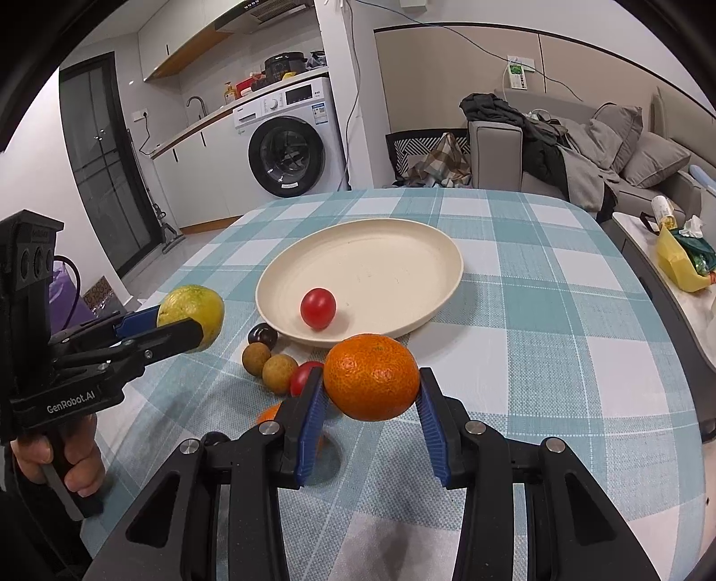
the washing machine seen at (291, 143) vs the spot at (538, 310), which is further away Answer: The washing machine seen at (291, 143)
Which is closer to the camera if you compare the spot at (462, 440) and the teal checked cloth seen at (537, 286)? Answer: The spot at (462, 440)
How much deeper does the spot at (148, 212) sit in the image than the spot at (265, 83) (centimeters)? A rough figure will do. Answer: 51 cm
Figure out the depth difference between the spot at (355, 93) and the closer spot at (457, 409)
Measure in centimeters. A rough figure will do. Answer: 133 cm
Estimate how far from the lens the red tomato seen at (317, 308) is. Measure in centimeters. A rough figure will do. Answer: 22 cm
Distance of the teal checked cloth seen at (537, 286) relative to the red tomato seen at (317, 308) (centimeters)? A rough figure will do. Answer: 21 cm
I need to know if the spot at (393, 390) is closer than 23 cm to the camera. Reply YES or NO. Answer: YES
